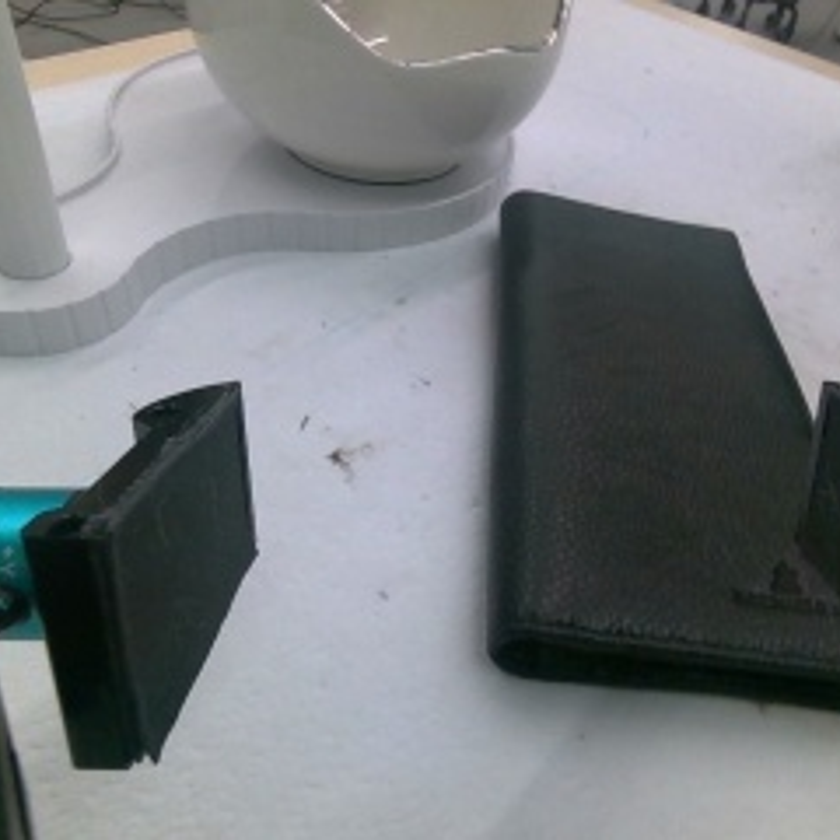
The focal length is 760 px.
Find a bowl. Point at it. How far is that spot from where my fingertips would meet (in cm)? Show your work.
Where the fingertips would meet: at (523, 470), depth ≈ 11.4 cm
Bowl: at (383, 82), depth ≈ 23.5 cm
Ahead = object depth − fingertip depth = 23.5 − 11.4 = 12.1 cm
Right of the fingertips ≈ -3.3 cm
Down from the fingertips ≈ -11.2 cm
Straight-line distance = √(ahead² + right² + down²) = √(12.1² + (-3.3)² + (-11.2)²) = 16.8 cm
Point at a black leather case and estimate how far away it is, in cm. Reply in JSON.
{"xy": [656, 593], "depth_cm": 16.7}
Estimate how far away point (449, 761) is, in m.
0.153
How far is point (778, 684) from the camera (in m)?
0.174
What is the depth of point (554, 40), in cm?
25.4
